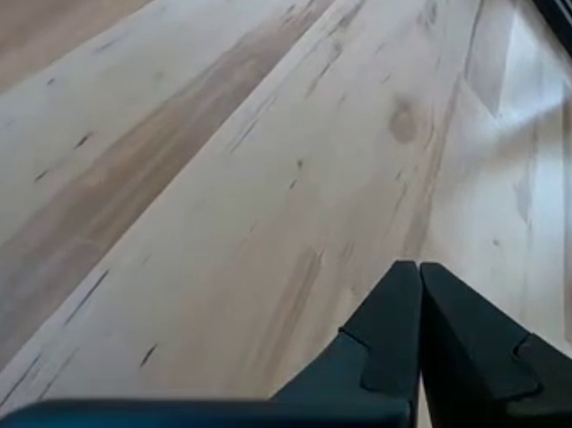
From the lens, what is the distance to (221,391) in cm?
15.1

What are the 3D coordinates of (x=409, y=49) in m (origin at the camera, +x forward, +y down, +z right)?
(0.307, -0.095, 0.072)

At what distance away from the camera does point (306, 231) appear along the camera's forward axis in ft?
0.641

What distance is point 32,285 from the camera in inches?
5.23

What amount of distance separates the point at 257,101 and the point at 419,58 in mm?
147

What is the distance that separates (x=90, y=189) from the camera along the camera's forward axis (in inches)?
5.92

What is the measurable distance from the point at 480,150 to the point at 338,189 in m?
0.143

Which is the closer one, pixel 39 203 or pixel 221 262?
pixel 39 203

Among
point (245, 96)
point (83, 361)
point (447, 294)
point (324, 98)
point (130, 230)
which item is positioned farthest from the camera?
point (324, 98)

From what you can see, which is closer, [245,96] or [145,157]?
[145,157]

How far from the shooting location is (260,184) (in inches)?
7.47

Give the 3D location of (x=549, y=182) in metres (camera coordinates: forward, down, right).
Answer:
(0.375, -0.023, 0.192)

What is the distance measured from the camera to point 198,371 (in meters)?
0.149

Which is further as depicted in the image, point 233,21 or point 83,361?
point 233,21

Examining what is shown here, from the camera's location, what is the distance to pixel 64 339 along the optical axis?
132 mm

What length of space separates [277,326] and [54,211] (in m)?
0.070

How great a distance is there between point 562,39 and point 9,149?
2.010ft

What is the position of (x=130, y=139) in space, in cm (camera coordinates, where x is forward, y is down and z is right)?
(16.4, -2.2, -4.3)

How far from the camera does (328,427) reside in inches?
1.37

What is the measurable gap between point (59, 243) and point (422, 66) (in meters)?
0.235

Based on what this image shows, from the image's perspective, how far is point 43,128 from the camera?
0.149 meters

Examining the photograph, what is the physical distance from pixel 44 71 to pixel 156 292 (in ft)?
0.216

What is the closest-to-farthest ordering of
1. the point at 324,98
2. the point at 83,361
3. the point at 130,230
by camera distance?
the point at 83,361
the point at 130,230
the point at 324,98
